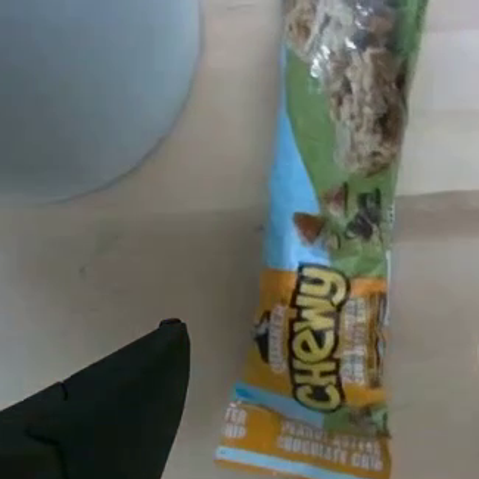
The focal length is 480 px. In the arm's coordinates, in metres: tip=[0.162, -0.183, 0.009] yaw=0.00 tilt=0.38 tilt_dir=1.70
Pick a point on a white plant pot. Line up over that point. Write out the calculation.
White plant pot: pixel (9, 98)
Spot straight below the gripper: (349, 343)
Gap right in the image ≈ -0.054 m
Gap up in the image ≈ 0.044 m
Image right, in the arm's axes = (cos(yaw), sin(yaw)) = (cos(0.00), sin(0.00)) = (1.000, 0.000)
Image up, in the arm's axes = (-sin(yaw), cos(yaw)) = (0.000, 1.000)
Move = gap right × image right + gap up × image up = -0.054 × (1.000, 0.000) + 0.044 × (0.000, 1.000) = (-0.054, 0.044) m
New position = tip + move = (0.162, -0.183) + (-0.054, 0.044) = (0.108, -0.139) m
Distance to move = √((-0.054)² + 0.044²) = 0.070 m
Lined up to begin with (within 0.02 m)? 0.070 ≥ 0.02, so no
